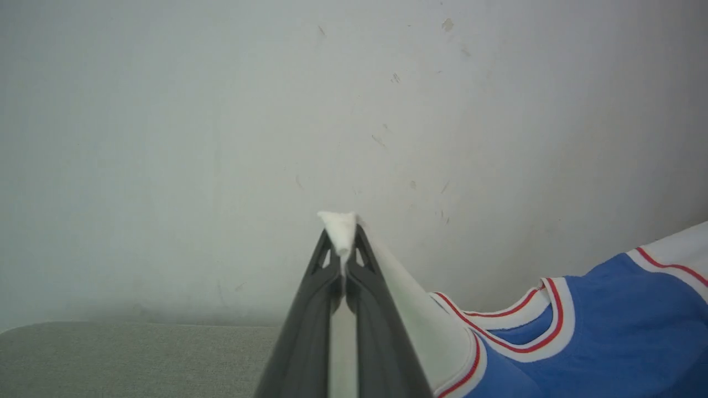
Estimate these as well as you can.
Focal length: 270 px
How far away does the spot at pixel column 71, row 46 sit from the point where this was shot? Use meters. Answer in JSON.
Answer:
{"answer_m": 0.337}
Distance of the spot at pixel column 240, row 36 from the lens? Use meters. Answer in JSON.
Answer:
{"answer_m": 0.365}
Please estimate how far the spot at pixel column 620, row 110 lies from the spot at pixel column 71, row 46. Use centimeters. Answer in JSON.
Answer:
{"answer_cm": 86.7}
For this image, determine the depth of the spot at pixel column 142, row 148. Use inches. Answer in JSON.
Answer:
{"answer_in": 15.7}
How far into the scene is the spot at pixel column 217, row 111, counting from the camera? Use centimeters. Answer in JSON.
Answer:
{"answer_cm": 39.5}
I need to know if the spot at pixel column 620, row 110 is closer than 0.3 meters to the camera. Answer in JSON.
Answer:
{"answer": false}
